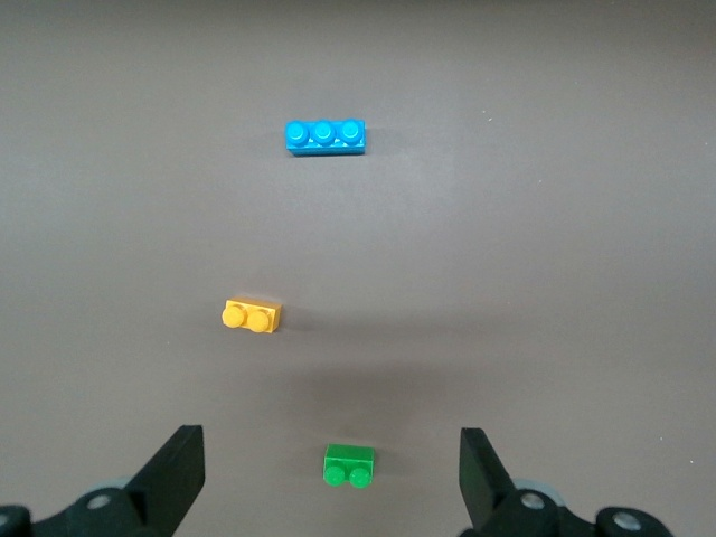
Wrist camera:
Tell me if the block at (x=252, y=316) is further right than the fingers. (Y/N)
N

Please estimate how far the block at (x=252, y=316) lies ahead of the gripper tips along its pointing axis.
36.1 centimetres more.

